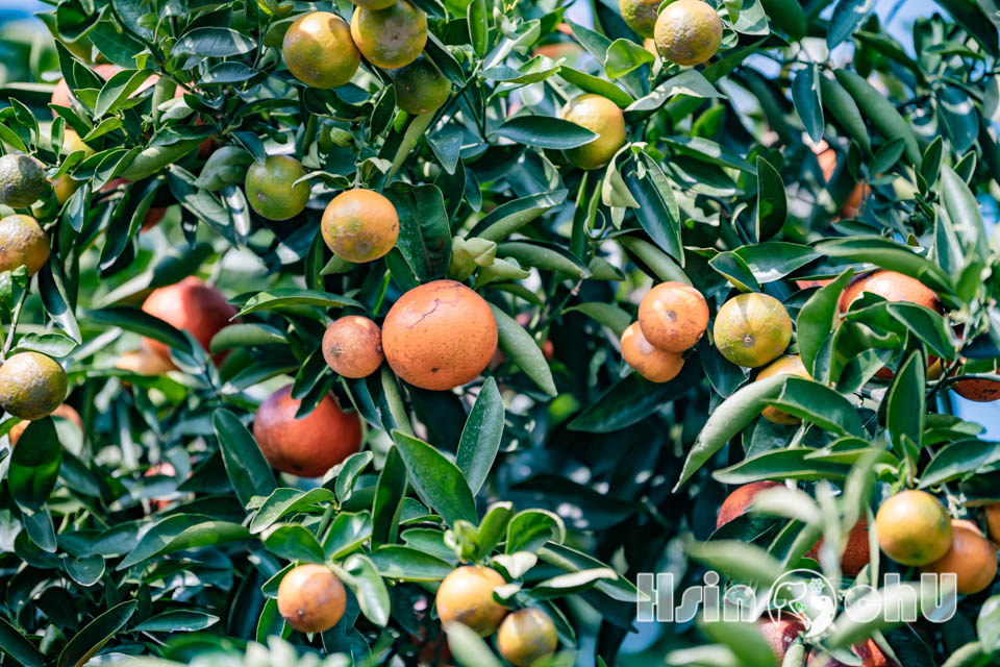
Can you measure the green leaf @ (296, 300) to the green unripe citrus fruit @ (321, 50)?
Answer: 163 millimetres
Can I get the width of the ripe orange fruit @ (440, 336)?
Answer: 75 millimetres
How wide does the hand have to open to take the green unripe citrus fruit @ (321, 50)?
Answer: 50 millimetres
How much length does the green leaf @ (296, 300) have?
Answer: 77 millimetres
